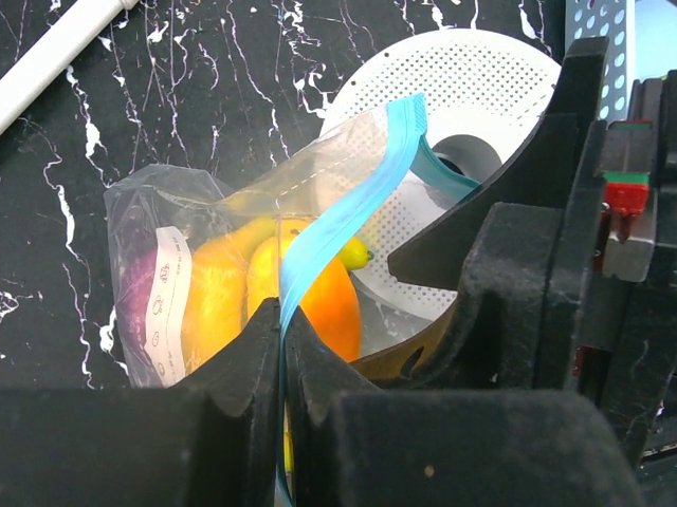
Camera-to-point (x=206, y=193) range (mm)? Just the number.
351
Compared with point (x=460, y=117), is point (x=311, y=93) closer to the camera?
No.
distance from camera to point (x=638, y=340) (mm)? Just the number.
99
Can you tell how far point (x=13, y=109) is from the camera (mm)? Just the number.
324
Along the viewing direction, how far away is point (x=83, y=42) (mm)? Just the number.
337
